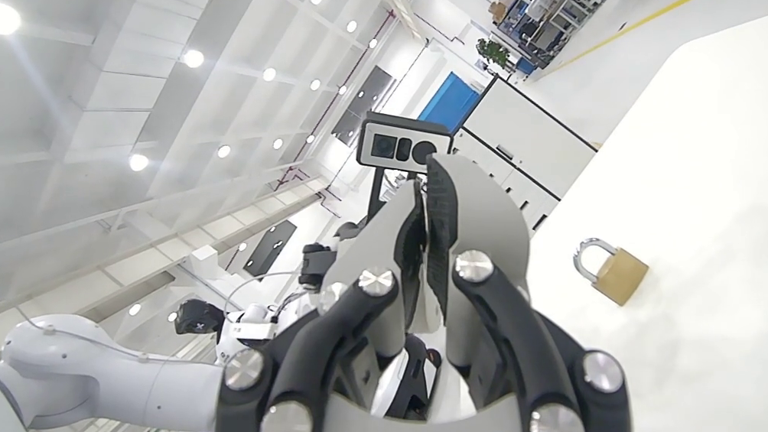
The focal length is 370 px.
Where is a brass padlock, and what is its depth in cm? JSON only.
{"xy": [620, 274], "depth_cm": 32.2}
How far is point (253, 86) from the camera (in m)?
5.001
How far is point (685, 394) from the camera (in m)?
0.215
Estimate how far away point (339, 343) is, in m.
0.070
